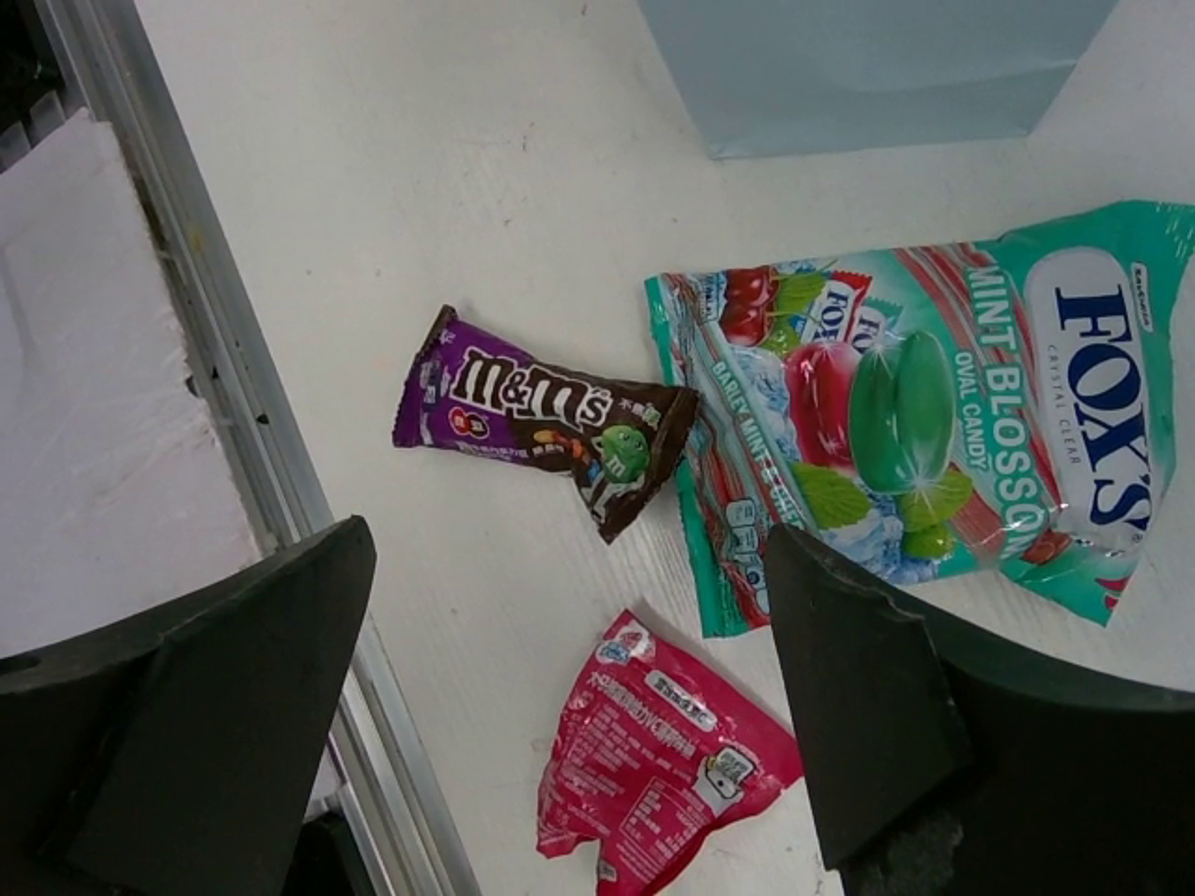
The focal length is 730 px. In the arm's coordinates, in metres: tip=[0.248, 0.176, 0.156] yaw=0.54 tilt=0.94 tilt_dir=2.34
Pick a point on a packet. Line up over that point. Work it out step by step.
Packet: at (665, 756)
Going straight down, the gripper lands at: (674, 514)
Offset right in the image: about -0.007 m
Offset up in the image: about -0.094 m
Image right, in the arm's axes = (cos(yaw), sin(yaw)) = (cos(0.54), sin(0.54)) = (0.858, 0.514)
Image up, in the arm's axes = (-sin(yaw), cos(yaw)) = (-0.514, 0.858)
Move = offset right * image right + offset up * image up = -0.007 * (0.858, 0.514) + (-0.094) * (-0.514, 0.858) = (0.042, -0.084) m
Goal = tip + move = (0.248, 0.176) + (0.042, -0.084) = (0.290, 0.092) m
Distance to move = sqrt(0.042^2 + (-0.084)^2) = 0.094 m
Already lined up (within 0.02 m)? 0.094 >= 0.02, so no
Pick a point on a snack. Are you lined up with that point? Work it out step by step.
Snack: at (478, 396)
Going straight down, the gripper lands at: (674, 514)
Offset right in the image: about -0.078 m
Offset up in the image: about 0.043 m
Image right, in the arm's axes = (cos(yaw), sin(yaw)) = (cos(0.54), sin(0.54)) = (0.858, 0.514)
Image up, in the arm's axes = (-sin(yaw), cos(yaw)) = (-0.514, 0.858)
Move = offset right * image right + offset up * image up = -0.078 * (0.858, 0.514) + 0.043 * (-0.514, 0.858) = (-0.089, -0.003) m
Goal = tip + move = (0.248, 0.176) + (-0.089, -0.003) = (0.159, 0.173) m
Distance to move = sqrt((-0.089)^2 + (-0.003)^2) = 0.089 m
Lined up (within 0.02 m)? 0.089 >= 0.02, so no
